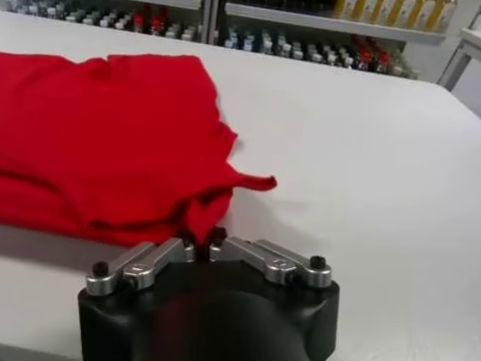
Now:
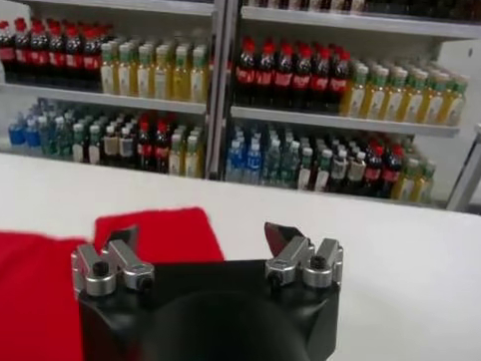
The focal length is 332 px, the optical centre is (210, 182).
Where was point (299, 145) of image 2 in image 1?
[291, 48]
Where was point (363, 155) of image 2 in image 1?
[351, 60]
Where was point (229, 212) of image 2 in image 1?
[220, 64]
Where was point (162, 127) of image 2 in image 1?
[156, 23]
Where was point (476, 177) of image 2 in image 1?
[451, 82]
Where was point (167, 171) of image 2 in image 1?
hidden
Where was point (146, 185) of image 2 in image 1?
[148, 43]
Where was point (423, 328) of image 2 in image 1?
[363, 134]
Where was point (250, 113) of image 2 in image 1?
[245, 11]
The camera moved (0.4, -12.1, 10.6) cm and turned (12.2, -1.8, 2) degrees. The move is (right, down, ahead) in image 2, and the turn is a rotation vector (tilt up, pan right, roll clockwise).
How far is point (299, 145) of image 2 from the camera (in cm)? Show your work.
Same point in image 1: (291, 48)
Lens distortion: small
Corrected for the turn = (291, 48) rotated by (-12.2, 1.8, -2) degrees = (294, 121)
Shift in y = 121 - 145 = -24 px
Pixels from centre = 121 - 182 = -61 px
Depth = (focal length × move down - pixels from centre × move ahead) / shift = (332 × (-12.1) - (-61) × 10.6) / (-24) = (-4017.2 - (-646.6)) / (-24) = -3370.6 / (-24) = 140.4 cm
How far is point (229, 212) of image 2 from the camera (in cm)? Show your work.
Same point in image 1: (220, 64)
Lens distortion: small
Corrected for the turn = (220, 64) rotated by (-12.2, 1.8, -2) degrees = (227, 139)
Shift in y = 139 - 212 = -73 px
Pixels from centre = 139 - 182 = -43 px
Depth = (focal length × move down - pixels from centre × move ahead) / shift = (332 × (-12.1) - (-43) × 10.6) / (-73) = (-4017.2 - (-455.8)) / (-73) = -3561.4 / (-73) = 48.8 cm
